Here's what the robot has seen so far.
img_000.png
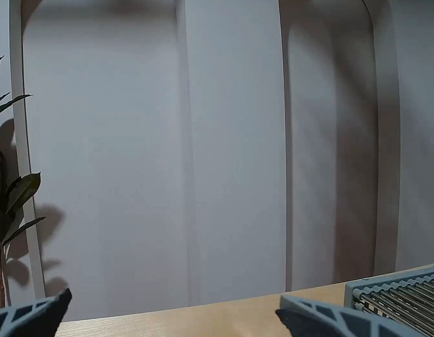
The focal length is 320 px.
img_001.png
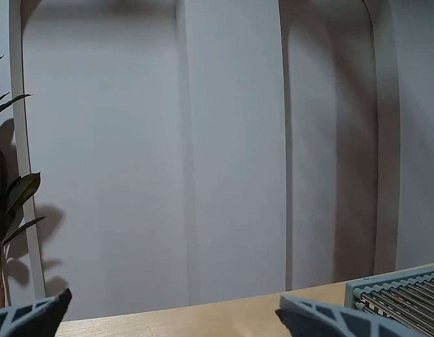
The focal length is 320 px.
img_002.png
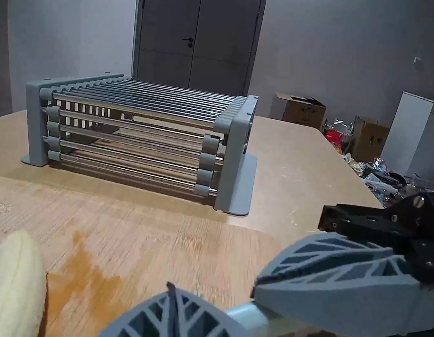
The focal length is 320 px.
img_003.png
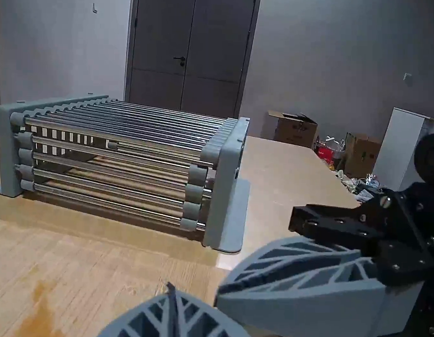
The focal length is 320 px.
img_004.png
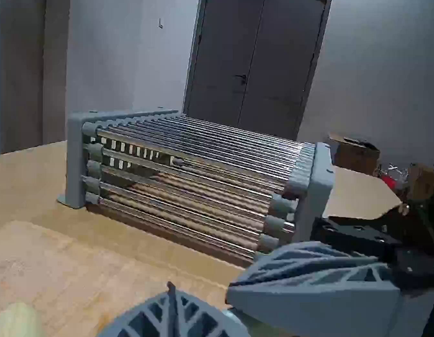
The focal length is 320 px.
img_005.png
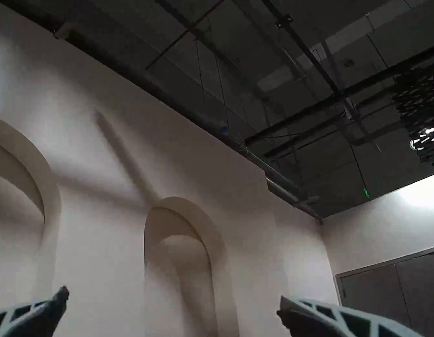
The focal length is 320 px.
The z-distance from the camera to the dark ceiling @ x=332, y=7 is 4.2 m.
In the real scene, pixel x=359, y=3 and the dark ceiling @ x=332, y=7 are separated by 0.4 m, point to point.
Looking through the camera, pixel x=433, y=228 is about 3.9 m away.
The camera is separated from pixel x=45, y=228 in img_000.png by 1.5 m.
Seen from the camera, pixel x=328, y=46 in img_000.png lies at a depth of 2.0 m.
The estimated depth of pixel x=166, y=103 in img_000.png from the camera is 1.7 m.
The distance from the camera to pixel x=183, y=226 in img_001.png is 1.7 m.
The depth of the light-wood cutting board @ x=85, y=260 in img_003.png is 0.2 m.
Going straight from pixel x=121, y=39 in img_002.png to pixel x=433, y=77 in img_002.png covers 3.9 m.
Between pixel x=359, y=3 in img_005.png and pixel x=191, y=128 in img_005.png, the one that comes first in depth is pixel x=191, y=128 in img_005.png.
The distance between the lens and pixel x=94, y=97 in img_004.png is 2.1 m.
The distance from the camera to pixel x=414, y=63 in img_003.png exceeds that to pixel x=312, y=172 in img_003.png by 3.3 m.
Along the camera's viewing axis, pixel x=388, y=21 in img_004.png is 3.7 m out.
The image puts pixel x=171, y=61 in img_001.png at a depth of 1.7 m.
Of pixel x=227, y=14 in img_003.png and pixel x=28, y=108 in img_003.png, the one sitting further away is pixel x=227, y=14 in img_003.png.
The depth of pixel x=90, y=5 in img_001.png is 1.6 m.
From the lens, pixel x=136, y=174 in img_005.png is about 1.9 m away.
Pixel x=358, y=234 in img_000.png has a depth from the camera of 2.1 m.
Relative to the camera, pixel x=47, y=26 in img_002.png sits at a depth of 2.0 m.
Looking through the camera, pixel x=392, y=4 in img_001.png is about 1.9 m away.
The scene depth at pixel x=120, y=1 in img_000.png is 1.6 m.
